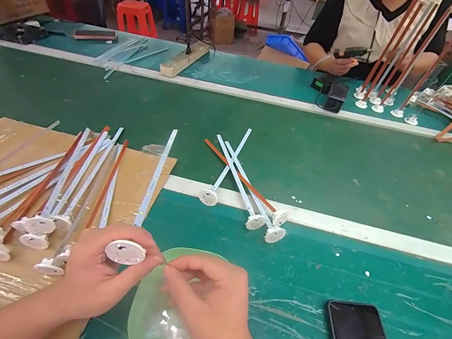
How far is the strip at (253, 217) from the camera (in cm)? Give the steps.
Endpoints: (216, 135), (264, 223)
Physical span ≈ 22.4 cm
Span in the image = √((264 - 216)² + (223 - 135)²) = 100 px
Focal length ≈ 220 px
Depth = focal length · physical span / span in the image = 220 · 22.4 / 100 = 49.3 cm
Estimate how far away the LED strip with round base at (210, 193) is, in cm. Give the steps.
Endpoints: (251, 131), (199, 199)
Physical span ≈ 20.4 cm
Span in the image = √((251 - 199)² + (199 - 131)²) = 86 px
Depth = focal length · physical span / span in the image = 220 · 20.4 / 86 = 52.2 cm
